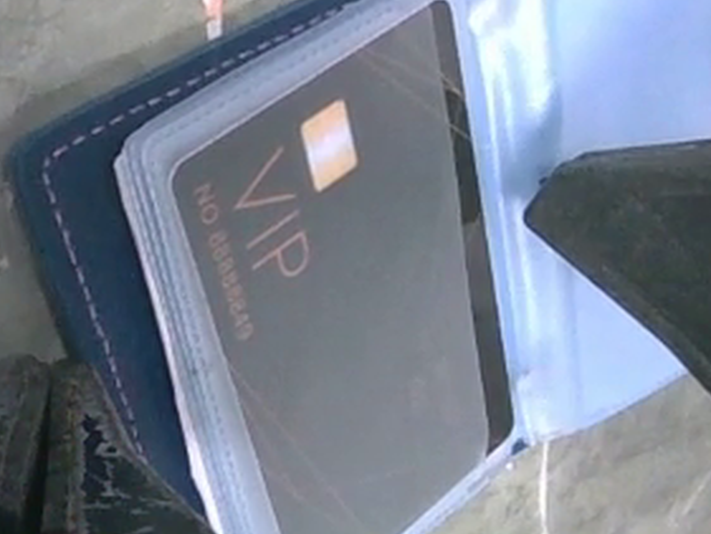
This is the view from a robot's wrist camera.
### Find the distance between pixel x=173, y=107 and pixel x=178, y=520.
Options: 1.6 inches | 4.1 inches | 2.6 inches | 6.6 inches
2.6 inches

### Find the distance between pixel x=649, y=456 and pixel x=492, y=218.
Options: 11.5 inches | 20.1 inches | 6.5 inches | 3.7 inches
3.7 inches

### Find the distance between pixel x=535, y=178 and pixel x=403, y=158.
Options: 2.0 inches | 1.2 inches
1.2 inches

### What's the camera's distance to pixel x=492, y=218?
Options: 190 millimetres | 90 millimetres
190 millimetres

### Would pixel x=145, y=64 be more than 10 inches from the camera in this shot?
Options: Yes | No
No

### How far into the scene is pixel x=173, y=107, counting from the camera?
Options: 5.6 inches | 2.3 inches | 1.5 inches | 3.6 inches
5.6 inches

